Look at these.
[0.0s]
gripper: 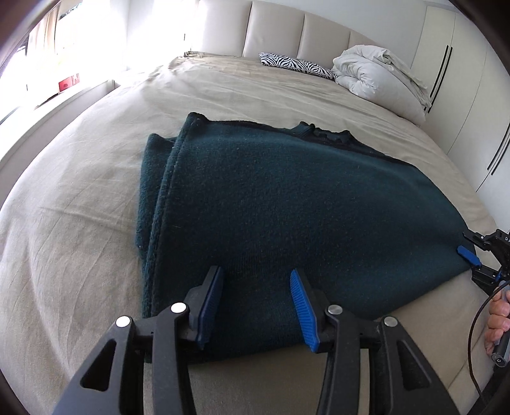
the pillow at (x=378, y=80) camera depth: 723 mm
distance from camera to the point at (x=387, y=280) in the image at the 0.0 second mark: 133 mm
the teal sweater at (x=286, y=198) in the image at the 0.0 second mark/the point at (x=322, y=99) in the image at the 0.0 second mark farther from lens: the point at (x=322, y=99) in the image at the 0.0 second mark
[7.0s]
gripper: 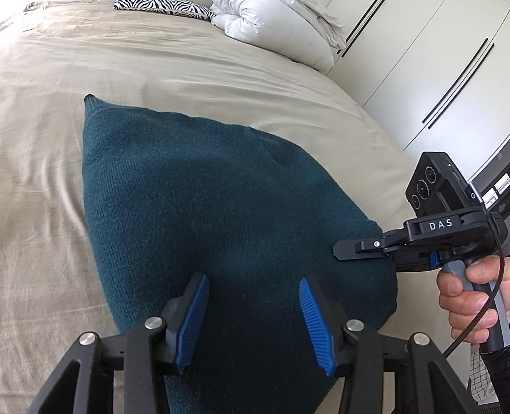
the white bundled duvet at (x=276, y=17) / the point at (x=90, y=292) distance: 1103 mm
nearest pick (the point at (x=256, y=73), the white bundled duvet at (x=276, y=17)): the point at (x=256, y=73)
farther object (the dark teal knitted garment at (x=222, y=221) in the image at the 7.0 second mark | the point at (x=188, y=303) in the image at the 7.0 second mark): the dark teal knitted garment at (x=222, y=221) in the image at the 7.0 second mark
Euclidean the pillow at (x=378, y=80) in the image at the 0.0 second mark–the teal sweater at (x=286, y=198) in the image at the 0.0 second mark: 1175 mm
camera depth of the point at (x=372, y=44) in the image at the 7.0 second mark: 1458 mm
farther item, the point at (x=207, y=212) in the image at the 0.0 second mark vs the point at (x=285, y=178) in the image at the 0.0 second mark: the point at (x=285, y=178) in the image at the 0.0 second mark
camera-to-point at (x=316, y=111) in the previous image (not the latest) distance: 404 mm
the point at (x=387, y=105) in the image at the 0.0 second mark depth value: 824 mm
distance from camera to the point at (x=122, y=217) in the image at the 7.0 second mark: 119 mm
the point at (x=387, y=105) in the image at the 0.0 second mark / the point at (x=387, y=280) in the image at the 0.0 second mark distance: 1221 mm
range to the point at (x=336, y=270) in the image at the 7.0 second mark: 180 mm
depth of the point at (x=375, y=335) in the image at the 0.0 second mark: 59 mm
